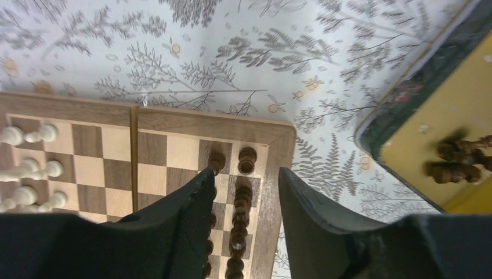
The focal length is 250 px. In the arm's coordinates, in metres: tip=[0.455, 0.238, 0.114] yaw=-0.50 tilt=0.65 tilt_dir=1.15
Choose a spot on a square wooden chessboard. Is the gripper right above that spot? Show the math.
Square wooden chessboard: pixel (132, 150)
Spot straight below the gripper: (253, 143)
Error right in the picture ≈ -0.114 m
Error up in the picture ≈ -0.008 m
Picture right, in the arm's axes = (cos(yaw), sin(yaw)) = (cos(-0.50), sin(-0.50)) = (0.878, -0.479)
Picture up, in the arm's axes = (-sin(yaw), cos(yaw)) = (0.479, 0.878)
Move = error right × picture right + error up × picture up = -0.114 × (0.878, -0.479) + (-0.008) × (0.479, 0.878) = (-0.104, 0.048) m
Goal = tip + move = (0.455, 0.238) + (-0.104, 0.048) = (0.351, 0.286) m
Length of the move = √((-0.104)² + 0.048²) = 0.115 m
Lined up (within 0.02 m)? 0.115 ≥ 0.02, so no
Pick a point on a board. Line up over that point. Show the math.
Board: pixel (181, 135)
Spot straight below the gripper: (253, 143)
Error right in the picture ≈ -0.066 m
Error up in the picture ≈ 0.007 m
Picture right, in the arm's axes = (cos(yaw), sin(yaw)) = (cos(-0.50), sin(-0.50)) = (0.878, -0.479)
Picture up, in the arm's axes = (-sin(yaw), cos(yaw)) = (0.479, 0.878)
Move = error right × picture right + error up × picture up = -0.066 × (0.878, -0.479) + 0.007 × (0.479, 0.878) = (-0.055, 0.038) m
Goal = tip + move = (0.455, 0.238) + (-0.055, 0.038) = (0.400, 0.276) m
Length of the move = √((-0.055)² + 0.038²) = 0.067 m
Already lined up (within 0.02 m)? 0.067 ≥ 0.02, so no
